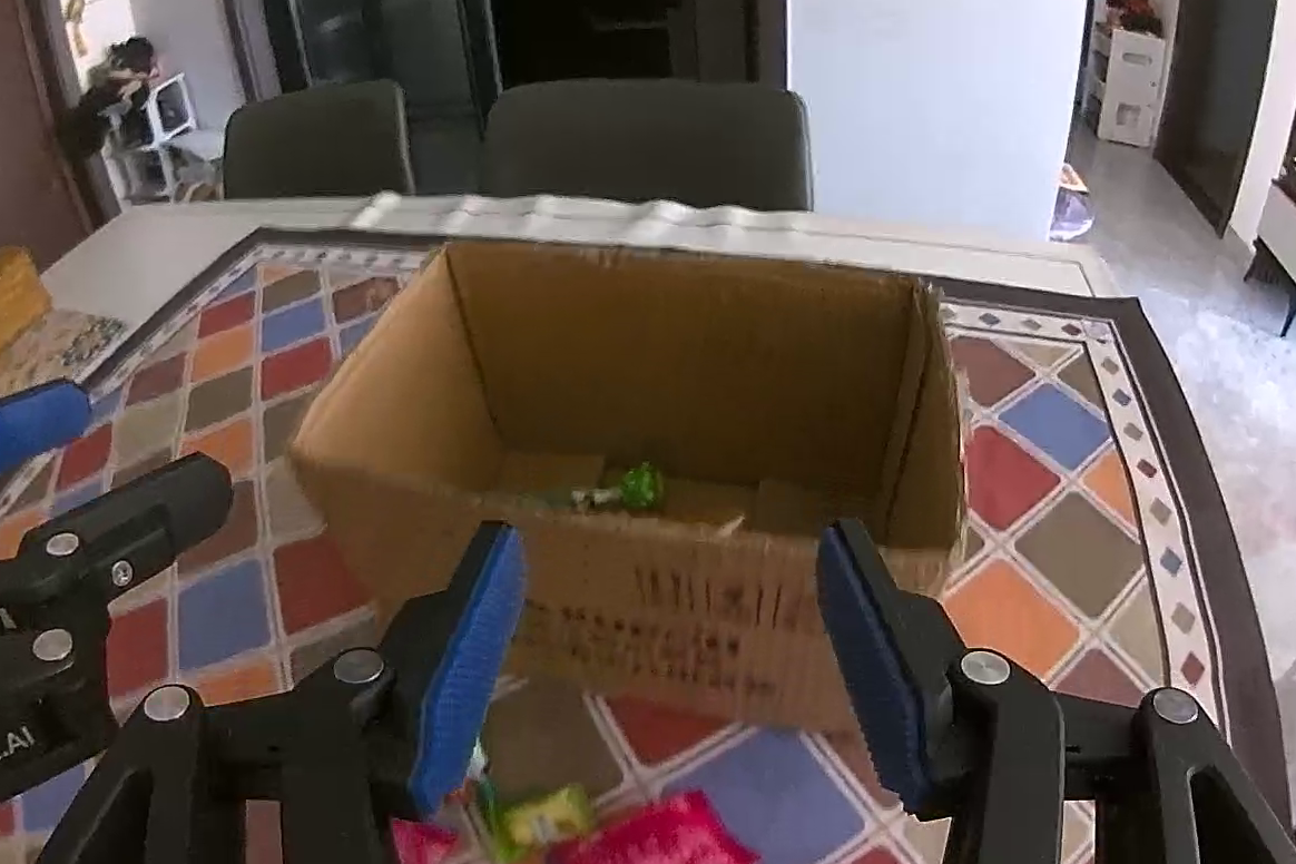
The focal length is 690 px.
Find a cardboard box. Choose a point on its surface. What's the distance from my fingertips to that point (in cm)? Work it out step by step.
Where the fingertips would meet: at (675, 539), depth ≈ 12.9 cm
Cardboard box: at (786, 393), depth ≈ 32.6 cm
Ahead = object depth - fingertip depth = 32.6 - 12.9 = 19.7 cm
Right of the fingertips ≈ 5.5 cm
Down from the fingertips ≈ -1.6 cm
Total distance = sqrt(ahead^2 + right^2 + down^2) = sqrt(19.7^2 + 5.5^2 + (-1.6)^2) = 20.5 cm
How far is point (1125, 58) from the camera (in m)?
2.535
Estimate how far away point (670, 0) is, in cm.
148.9
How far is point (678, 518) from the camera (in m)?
0.359
